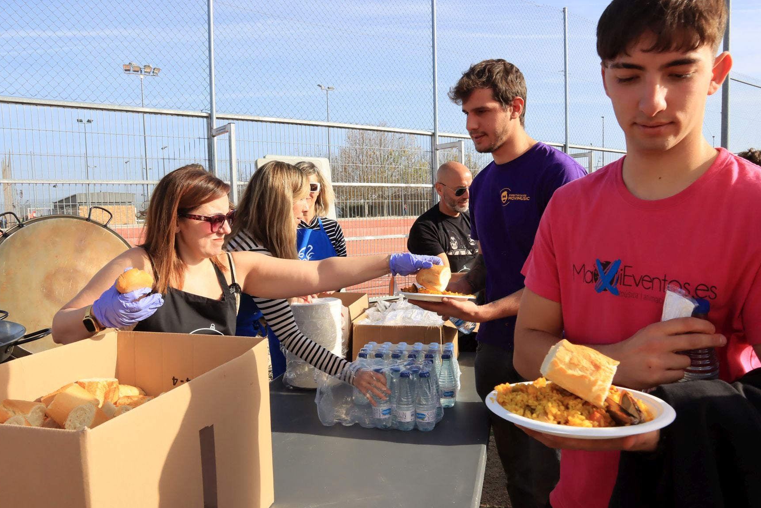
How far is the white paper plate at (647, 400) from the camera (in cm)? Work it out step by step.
Edge pixels: (493, 413), (675, 412)
Real size ≈ 31.3 cm
Size in pixels = √((675 - 493)² + (413 - 412)²) = 182 px
Focal length ≈ 550 px
Distance = focal length × real size / size in pixels = 550 × 31.3 / 182 = 94.6 cm
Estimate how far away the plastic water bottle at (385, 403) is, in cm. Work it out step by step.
Edge pixels: (381, 367), (381, 429)
Real size ≈ 23.9 cm
Size in pixels = 429 - 367 = 62 px
Distance = focal length × real size / size in pixels = 550 × 23.9 / 62 = 212.0 cm
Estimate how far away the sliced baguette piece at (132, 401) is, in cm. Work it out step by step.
Edge pixels: (117, 401), (151, 399)
Real size ≈ 9.5 cm
Size in pixels = √((151 - 117)² + (401 - 399)²) = 34 px
Distance = focal length × real size / size in pixels = 550 × 9.5 / 34 = 153.7 cm
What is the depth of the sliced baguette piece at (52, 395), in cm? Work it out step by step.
Edge pixels: (38, 399), (95, 397)
Real size ≈ 14.3 cm
Size in pixels = √((95 - 38)² + (399 - 397)²) = 57 px
Distance = focal length × real size / size in pixels = 550 × 14.3 / 57 = 138.0 cm
